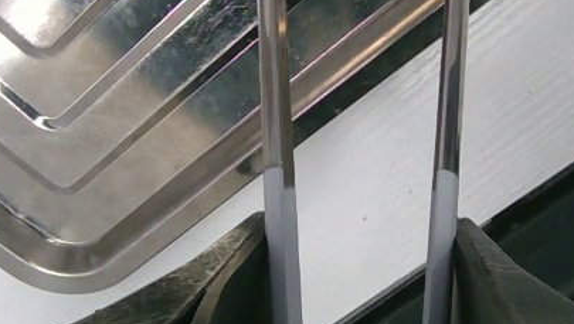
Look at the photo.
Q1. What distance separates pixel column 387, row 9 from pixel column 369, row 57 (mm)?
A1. 19 millimetres

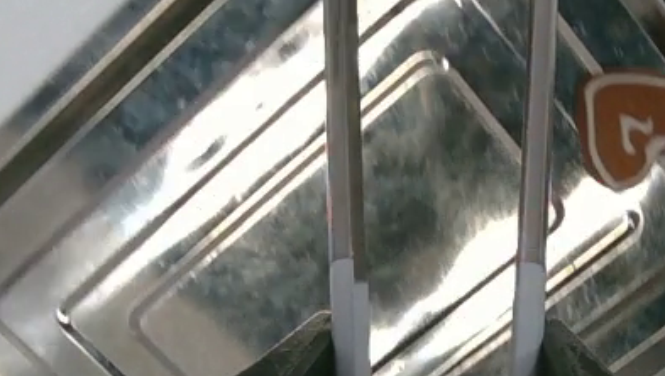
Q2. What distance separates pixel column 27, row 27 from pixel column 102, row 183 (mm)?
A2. 65 millimetres

